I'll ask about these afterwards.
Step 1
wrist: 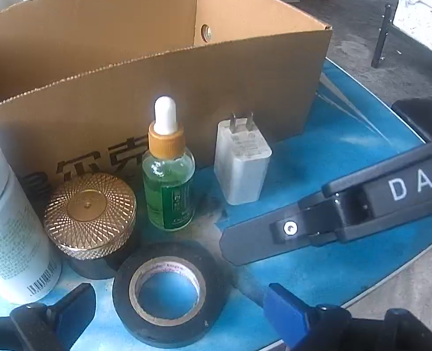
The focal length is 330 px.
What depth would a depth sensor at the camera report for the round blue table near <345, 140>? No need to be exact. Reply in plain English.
It's roughly 33 cm from the lens.
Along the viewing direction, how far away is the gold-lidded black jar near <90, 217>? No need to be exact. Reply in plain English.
About 19 cm.
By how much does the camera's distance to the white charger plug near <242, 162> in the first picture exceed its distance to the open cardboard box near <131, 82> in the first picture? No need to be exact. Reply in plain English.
Depth difference is 4 cm.
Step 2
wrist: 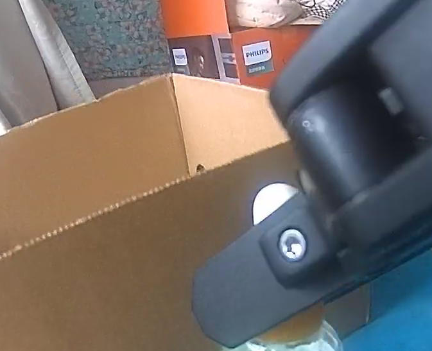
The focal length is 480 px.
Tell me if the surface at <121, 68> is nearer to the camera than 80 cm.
no
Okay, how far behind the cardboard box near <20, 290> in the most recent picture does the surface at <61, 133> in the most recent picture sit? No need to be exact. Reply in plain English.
Estimated 20 cm.
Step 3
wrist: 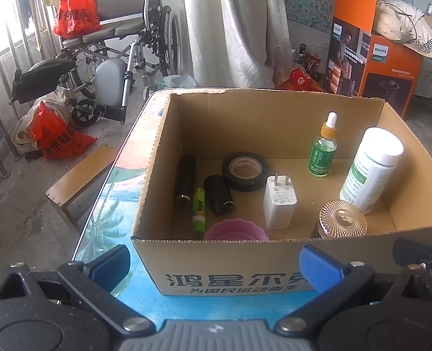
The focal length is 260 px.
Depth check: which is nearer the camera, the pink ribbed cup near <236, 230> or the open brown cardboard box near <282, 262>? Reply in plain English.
It looks like the open brown cardboard box is nearer.
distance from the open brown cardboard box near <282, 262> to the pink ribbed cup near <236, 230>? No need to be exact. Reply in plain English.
Around 10 cm.
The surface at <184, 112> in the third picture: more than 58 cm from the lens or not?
no
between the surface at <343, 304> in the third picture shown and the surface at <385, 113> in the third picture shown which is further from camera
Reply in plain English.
The surface at <385, 113> in the third picture shown, by depth.
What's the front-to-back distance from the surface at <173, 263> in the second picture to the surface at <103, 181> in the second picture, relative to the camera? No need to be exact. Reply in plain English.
Depth difference is 20 cm.
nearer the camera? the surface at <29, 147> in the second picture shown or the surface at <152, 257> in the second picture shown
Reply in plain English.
Looks like the surface at <152, 257> in the second picture shown.
